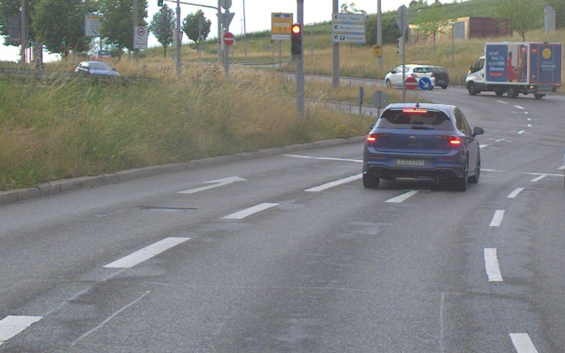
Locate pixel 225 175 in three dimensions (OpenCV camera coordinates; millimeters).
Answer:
(-1024, -14, 28697)

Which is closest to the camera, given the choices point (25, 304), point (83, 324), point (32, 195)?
point (83, 324)

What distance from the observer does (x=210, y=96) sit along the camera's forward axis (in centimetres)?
3708

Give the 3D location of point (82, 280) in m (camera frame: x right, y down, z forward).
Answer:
(-1.62, 0.83, 12.96)

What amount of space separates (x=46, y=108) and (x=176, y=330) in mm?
17280

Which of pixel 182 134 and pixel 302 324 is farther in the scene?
pixel 182 134

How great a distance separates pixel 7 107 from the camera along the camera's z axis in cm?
2558

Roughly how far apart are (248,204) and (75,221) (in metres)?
3.84

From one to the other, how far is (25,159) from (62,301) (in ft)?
38.3

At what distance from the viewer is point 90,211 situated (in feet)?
65.6

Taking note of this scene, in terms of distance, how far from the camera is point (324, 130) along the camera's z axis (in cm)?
4134

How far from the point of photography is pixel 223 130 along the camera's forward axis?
34.1 metres

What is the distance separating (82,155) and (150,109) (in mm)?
6570

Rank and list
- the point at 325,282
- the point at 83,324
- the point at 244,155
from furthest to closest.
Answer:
the point at 244,155 > the point at 325,282 > the point at 83,324

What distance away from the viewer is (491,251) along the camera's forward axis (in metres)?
16.1

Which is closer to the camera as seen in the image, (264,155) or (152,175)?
(152,175)

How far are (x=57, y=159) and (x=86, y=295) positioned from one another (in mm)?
11335

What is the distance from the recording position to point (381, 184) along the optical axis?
88.8ft

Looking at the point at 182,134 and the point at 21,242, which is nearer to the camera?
the point at 21,242

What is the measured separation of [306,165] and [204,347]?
74.2 ft

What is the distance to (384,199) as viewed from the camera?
77.3 feet

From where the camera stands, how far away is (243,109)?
117 ft

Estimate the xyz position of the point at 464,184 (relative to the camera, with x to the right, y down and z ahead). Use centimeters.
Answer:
(313, 14, 2757)
